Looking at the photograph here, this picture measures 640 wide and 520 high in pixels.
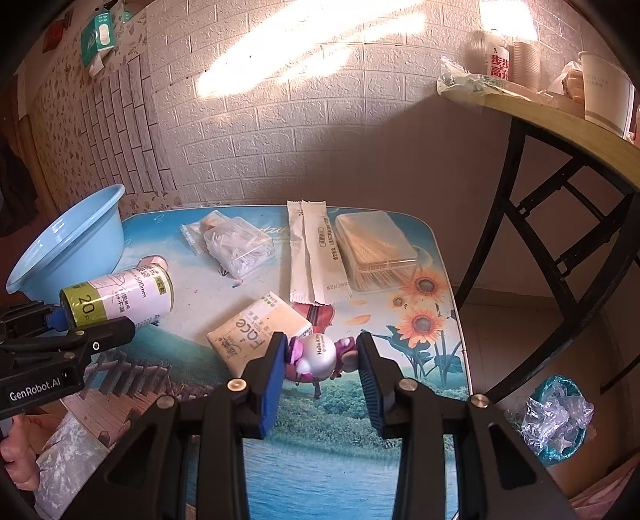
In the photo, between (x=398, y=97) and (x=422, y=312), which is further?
(x=398, y=97)

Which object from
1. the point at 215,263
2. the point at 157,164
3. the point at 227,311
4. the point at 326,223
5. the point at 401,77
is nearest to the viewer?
the point at 227,311

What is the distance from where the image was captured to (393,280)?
8.76 inches

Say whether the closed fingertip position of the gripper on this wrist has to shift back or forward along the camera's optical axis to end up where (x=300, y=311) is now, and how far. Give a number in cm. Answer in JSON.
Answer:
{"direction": "forward", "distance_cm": 7.2}

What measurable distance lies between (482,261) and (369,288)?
58.3 cm

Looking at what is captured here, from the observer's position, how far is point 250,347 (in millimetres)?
151

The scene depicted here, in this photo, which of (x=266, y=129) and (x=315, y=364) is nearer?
(x=315, y=364)

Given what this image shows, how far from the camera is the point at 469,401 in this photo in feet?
0.20

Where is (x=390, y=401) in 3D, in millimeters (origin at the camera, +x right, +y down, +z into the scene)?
(23, 42, 70)

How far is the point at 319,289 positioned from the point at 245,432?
0.15m

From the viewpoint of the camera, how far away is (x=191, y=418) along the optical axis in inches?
2.40

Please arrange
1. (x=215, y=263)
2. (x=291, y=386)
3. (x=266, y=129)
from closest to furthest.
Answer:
1. (x=291, y=386)
2. (x=215, y=263)
3. (x=266, y=129)

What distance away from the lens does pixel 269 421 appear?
0.225 ft

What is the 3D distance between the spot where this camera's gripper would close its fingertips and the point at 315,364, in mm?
24

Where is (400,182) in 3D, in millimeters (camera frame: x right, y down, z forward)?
(224, -259, 626)

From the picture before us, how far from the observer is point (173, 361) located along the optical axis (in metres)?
0.16

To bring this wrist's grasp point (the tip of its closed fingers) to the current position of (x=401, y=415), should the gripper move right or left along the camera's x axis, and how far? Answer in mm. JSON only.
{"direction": "right", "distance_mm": 25}

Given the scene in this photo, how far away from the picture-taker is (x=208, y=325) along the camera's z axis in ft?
0.63

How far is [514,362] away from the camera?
2.165 ft

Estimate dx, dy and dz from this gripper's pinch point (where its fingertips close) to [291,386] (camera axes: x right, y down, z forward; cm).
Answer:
(-2.1, 3.9, 2.2)

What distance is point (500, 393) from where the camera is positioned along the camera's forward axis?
36.3 centimetres

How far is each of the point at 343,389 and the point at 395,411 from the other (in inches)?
3.43

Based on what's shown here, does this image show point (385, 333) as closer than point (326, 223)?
Yes

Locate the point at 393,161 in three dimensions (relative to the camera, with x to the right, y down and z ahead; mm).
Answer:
(196, -307, 589)

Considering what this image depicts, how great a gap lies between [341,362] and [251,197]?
29.78 inches

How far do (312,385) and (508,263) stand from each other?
2.962 ft

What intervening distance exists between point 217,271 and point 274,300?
10.0 centimetres
